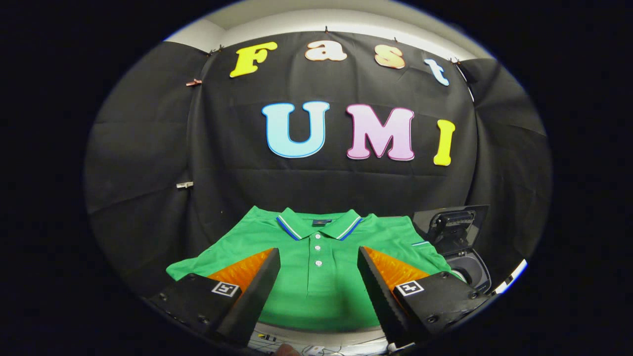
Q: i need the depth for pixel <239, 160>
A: about 78.7 cm
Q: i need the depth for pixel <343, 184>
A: about 80.9 cm
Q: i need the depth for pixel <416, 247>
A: about 21.5 cm
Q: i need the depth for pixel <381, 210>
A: about 83.4 cm
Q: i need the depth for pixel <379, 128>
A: about 72.7 cm
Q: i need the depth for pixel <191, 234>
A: about 79.9 cm
